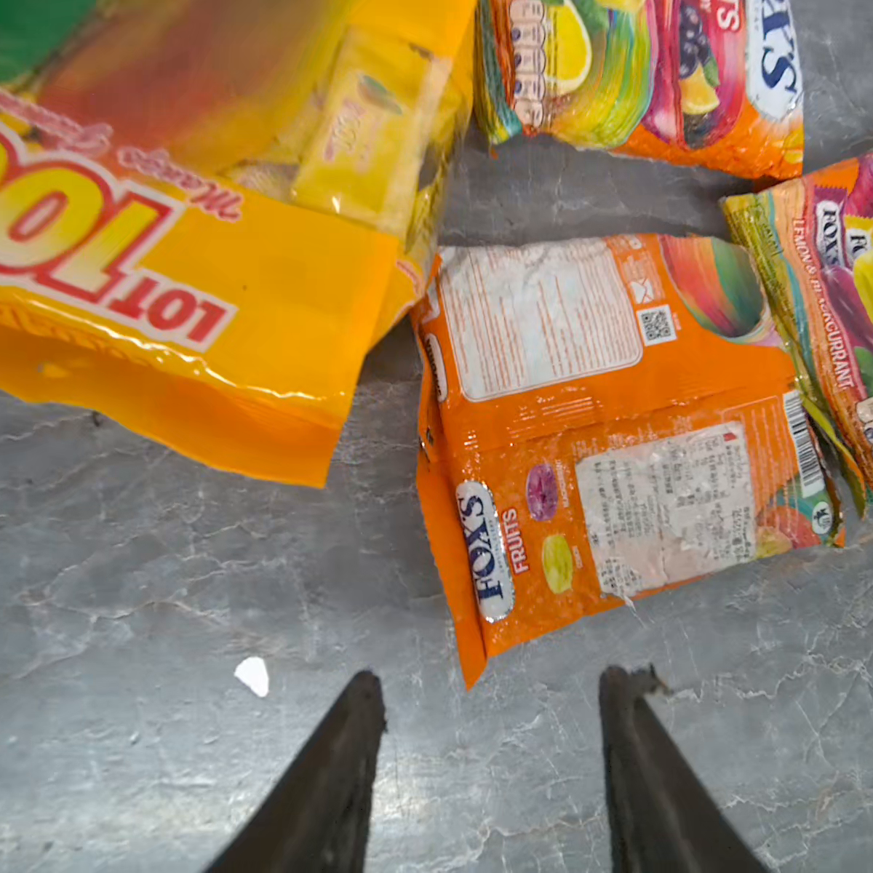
Q: In the wrist camera image, which vertical direction is the orange-yellow mango pack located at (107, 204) from the orange snack packet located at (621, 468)? Pick down or up.
A. down
B. up
A: B.
Q: To reach the orange snack packet, does the orange-yellow mango pack need to go left or right, judging by the image?
A. right
B. left
A: A.
Q: Suppose the orange-yellow mango pack doesn't move. Would the orange snack packet have to travel farther from the camera or closer to the camera to reach it?
A. closer
B. farther
A: A.
